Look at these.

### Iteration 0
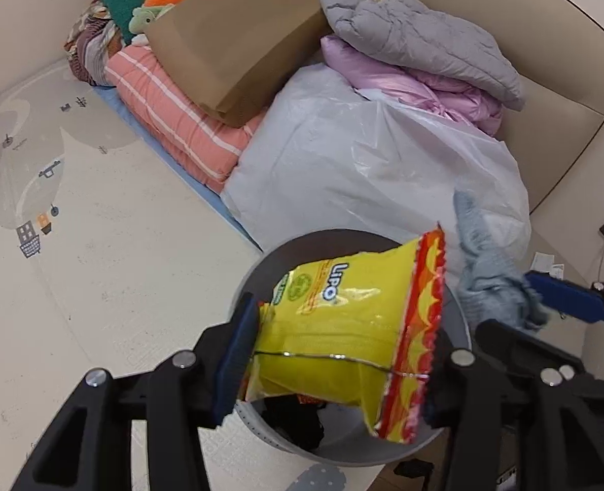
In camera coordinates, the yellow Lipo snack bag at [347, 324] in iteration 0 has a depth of 87 mm.

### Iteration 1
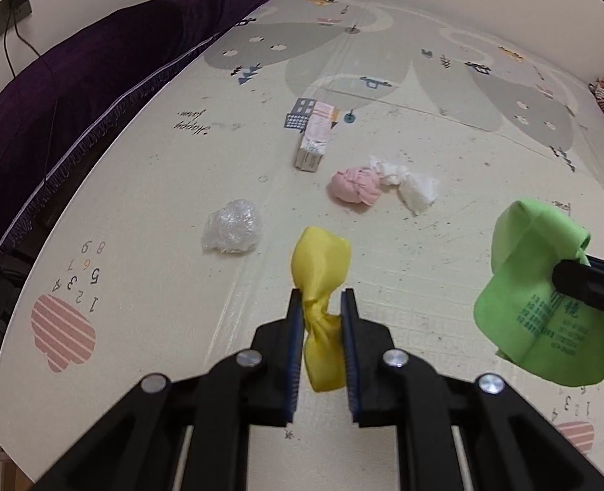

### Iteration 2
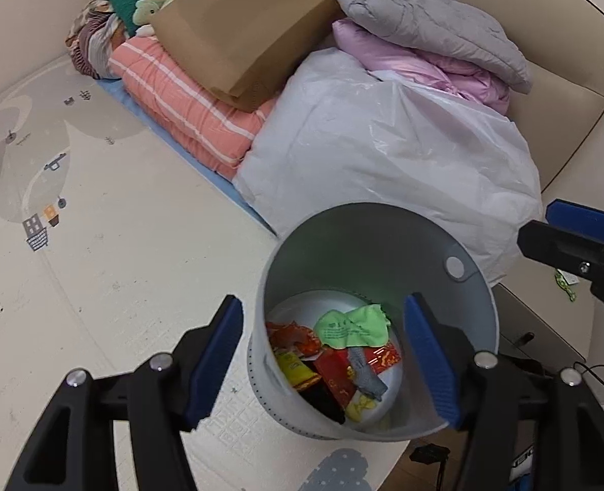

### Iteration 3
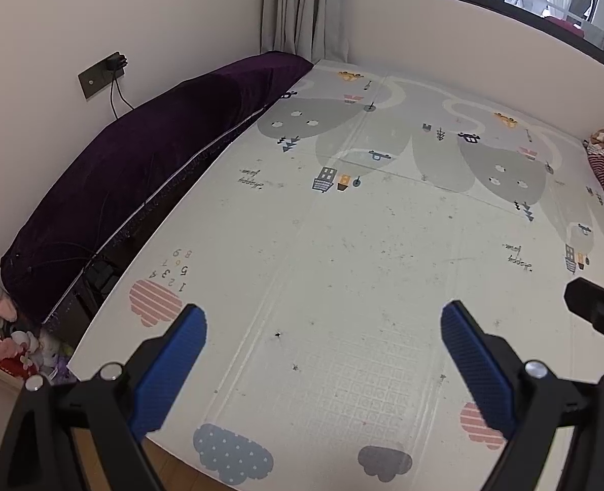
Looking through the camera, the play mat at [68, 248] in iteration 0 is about 507 mm away.
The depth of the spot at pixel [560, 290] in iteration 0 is 122 mm.
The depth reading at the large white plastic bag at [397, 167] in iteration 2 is 357 mm.
